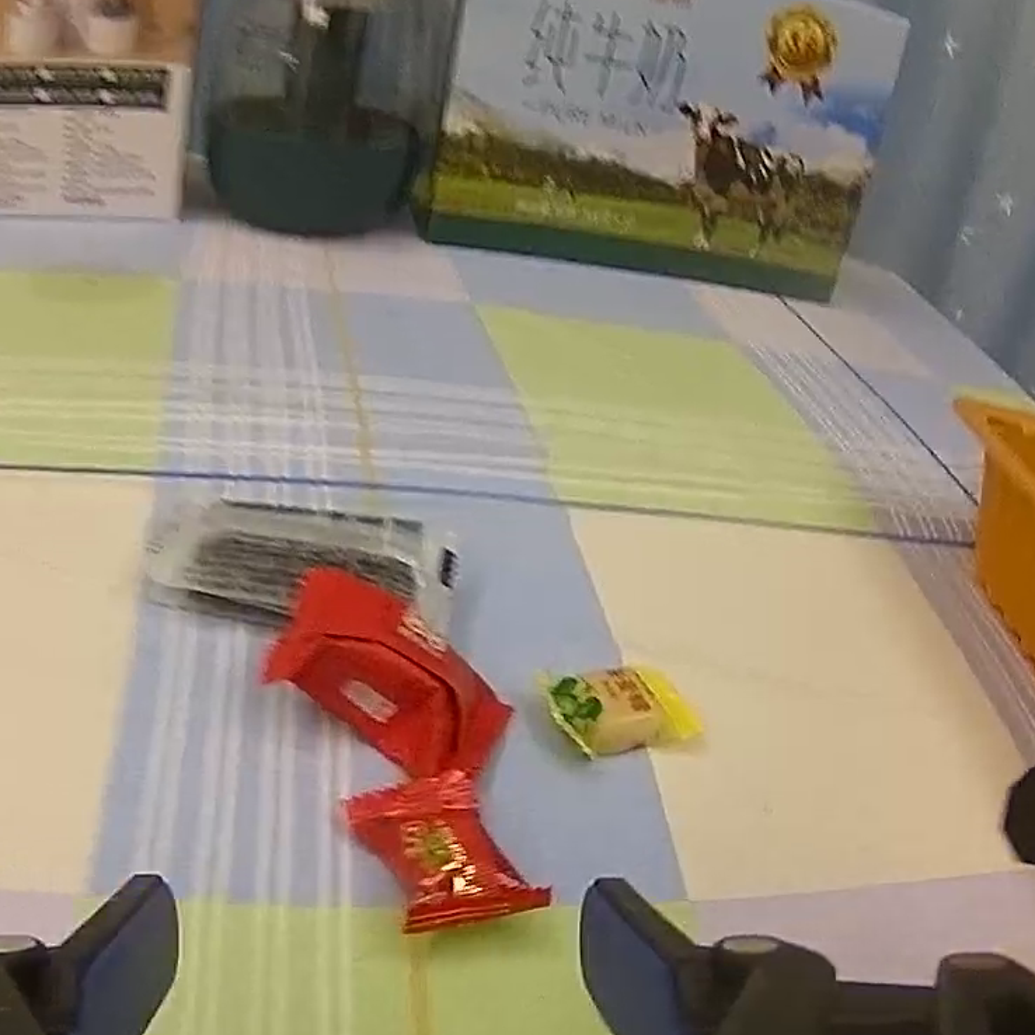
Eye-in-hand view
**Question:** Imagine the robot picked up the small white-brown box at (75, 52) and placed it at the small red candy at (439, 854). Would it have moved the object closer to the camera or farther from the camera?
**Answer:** Closer.

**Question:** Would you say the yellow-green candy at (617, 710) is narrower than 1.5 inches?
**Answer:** Yes.

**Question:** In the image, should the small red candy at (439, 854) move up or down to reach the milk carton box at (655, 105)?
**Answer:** Up.

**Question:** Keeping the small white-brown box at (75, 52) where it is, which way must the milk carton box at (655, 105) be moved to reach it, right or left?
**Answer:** Left.

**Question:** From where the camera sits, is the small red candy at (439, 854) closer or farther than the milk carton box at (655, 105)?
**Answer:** Closer.

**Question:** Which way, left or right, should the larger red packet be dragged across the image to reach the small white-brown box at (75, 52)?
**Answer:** Left.

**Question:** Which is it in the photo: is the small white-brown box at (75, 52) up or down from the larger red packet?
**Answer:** Up.

